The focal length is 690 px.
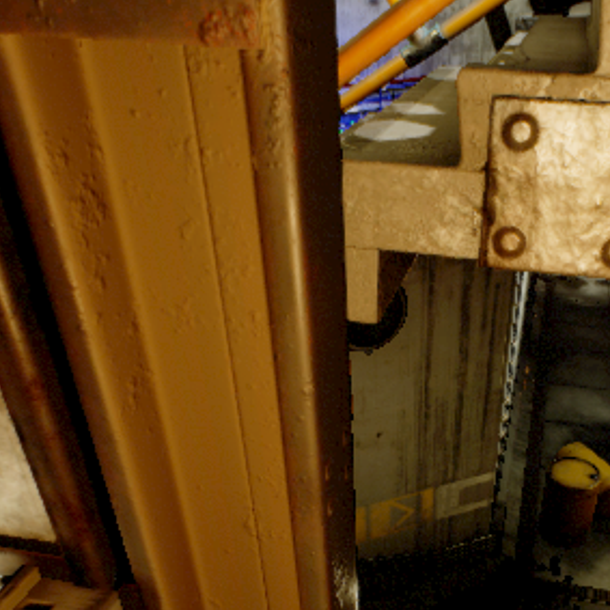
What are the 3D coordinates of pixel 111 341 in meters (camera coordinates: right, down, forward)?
(-0.38, 0.09, 1.48)

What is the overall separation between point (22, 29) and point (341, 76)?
99 centimetres

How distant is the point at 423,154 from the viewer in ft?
6.72

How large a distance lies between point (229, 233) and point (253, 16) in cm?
45

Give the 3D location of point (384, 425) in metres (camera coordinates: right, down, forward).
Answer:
(0.88, 1.34, 7.45)

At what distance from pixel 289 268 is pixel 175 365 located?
0.51 meters

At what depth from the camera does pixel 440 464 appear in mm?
7912

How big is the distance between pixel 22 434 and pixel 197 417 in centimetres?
37

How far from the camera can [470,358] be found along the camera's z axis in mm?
7428

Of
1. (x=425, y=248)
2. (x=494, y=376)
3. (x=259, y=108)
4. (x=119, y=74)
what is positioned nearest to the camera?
(x=259, y=108)

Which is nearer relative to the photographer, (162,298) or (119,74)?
(119,74)

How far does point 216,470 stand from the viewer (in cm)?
171

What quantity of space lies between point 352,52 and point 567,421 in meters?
12.1

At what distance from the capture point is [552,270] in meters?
1.87

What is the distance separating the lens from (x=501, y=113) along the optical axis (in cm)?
177

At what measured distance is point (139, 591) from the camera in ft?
5.69

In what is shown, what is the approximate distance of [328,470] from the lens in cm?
146

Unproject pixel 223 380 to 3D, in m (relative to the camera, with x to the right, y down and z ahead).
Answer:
(-0.17, 0.18, 1.58)

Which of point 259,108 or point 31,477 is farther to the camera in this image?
point 31,477

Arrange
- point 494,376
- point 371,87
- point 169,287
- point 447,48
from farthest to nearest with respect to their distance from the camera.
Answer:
point 494,376, point 447,48, point 371,87, point 169,287

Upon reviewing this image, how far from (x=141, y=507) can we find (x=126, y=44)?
0.93 metres

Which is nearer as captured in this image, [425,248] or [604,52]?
[604,52]

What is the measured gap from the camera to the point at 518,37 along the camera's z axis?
127 inches
